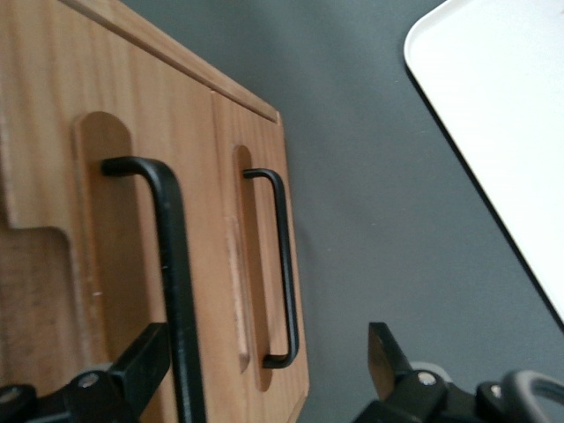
Question: What's the distance from my viewpoint to the cream tray @ column 502, row 106? (Unit: cm) Roughly is fine.
Answer: I'd say 33 centimeters.

Question: Do you think the spot at pixel column 549, row 116 or the spot at pixel column 196, row 286 is closer to the camera?
Answer: The spot at pixel column 196, row 286 sits closer.

Question: How far into the scene is the spot at pixel column 491, row 368, counting from the camera? (Unit: cm) Roughly is fine.
Answer: Depth: 35 centimeters.

Question: Tell me the depth offset from the spot at pixel column 209, row 393 to the spot at pixel column 322, row 249. (Unit: cm) Roughly is fine.
Answer: Roughly 20 centimeters farther from the camera.

Question: From the camera, how far is the spot at pixel column 282, row 30? (Unit: cm) Roughly is fine.
Answer: About 39 centimeters from the camera.

